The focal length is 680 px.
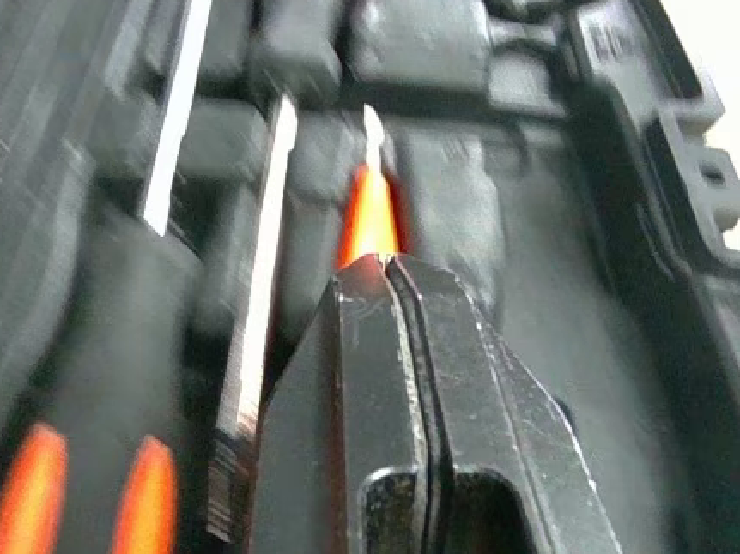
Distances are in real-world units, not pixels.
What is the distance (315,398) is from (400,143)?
83mm

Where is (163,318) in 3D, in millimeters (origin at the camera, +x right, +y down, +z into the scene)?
(-33, 7, 107)

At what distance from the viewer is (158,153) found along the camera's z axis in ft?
0.418

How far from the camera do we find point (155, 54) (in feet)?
0.479

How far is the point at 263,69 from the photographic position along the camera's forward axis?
0.143 meters

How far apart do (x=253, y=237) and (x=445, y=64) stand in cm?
6.9

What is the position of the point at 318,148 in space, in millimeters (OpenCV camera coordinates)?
(-10, -25, 132)

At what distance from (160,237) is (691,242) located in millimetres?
99

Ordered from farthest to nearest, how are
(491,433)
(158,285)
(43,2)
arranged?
(43,2) > (158,285) > (491,433)

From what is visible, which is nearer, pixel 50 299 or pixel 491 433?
pixel 491 433

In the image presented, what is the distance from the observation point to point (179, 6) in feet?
0.520

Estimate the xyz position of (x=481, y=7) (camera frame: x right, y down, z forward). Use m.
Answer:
(0.028, -0.068, 0.170)

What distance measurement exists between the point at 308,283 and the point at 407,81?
0.063 meters

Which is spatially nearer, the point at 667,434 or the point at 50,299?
the point at 50,299

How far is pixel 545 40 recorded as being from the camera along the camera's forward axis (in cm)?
17.2

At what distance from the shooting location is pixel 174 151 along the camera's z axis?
0.128 metres

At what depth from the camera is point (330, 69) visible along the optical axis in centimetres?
14.5

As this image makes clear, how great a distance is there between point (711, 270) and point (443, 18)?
0.085 metres

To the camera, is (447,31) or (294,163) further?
(447,31)

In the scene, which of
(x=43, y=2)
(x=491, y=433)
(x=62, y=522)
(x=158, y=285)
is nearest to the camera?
(x=491, y=433)

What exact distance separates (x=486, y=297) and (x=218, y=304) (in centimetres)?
4.6

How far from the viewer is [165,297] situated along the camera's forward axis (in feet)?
0.359

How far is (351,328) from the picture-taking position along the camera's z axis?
0.070 metres
